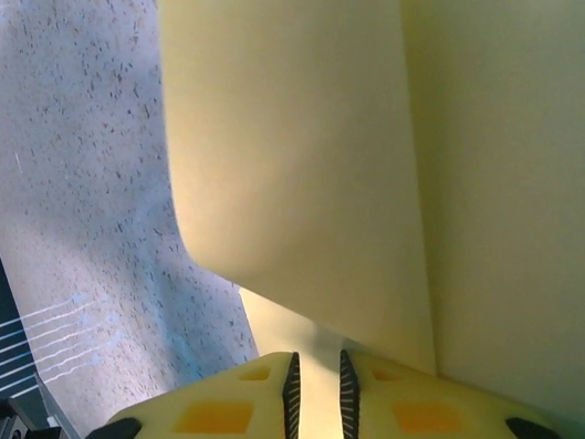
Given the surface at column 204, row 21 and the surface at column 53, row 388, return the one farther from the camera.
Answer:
Seen from the camera, of the surface at column 204, row 21 and the surface at column 53, row 388 the further one is the surface at column 53, row 388.
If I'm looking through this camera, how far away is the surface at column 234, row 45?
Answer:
The image puts the surface at column 234, row 45 at a depth of 8.8 cm.
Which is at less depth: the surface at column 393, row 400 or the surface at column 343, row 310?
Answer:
In the depth comparison of the surface at column 393, row 400 and the surface at column 343, row 310, the closer one is the surface at column 393, row 400.
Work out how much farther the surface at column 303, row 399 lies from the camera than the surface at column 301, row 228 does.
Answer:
The surface at column 303, row 399 is more remote from the camera than the surface at column 301, row 228 by 2.1 cm.
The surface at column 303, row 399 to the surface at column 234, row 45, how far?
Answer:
The real-world distance between the surface at column 303, row 399 and the surface at column 234, row 45 is approximately 8.6 cm.
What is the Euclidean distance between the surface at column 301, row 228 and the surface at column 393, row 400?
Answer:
The real-world distance between the surface at column 301, row 228 and the surface at column 393, row 400 is approximately 3.7 cm.
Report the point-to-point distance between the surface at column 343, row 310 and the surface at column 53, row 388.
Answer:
The direct distance between the surface at column 343, row 310 and the surface at column 53, row 388 works out to 58.4 cm.
